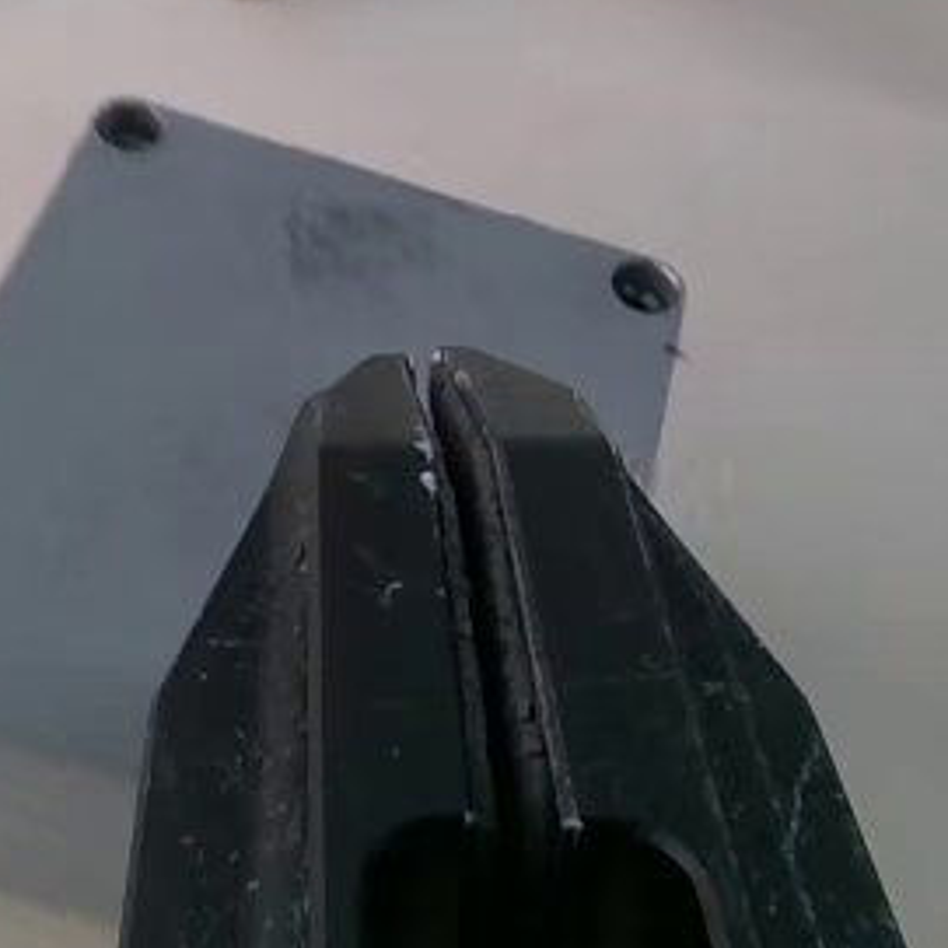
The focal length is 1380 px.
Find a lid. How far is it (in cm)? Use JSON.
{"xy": [225, 414], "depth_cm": 13.0}
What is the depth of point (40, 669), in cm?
11.3
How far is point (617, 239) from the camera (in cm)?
21.3
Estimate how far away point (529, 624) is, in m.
0.06
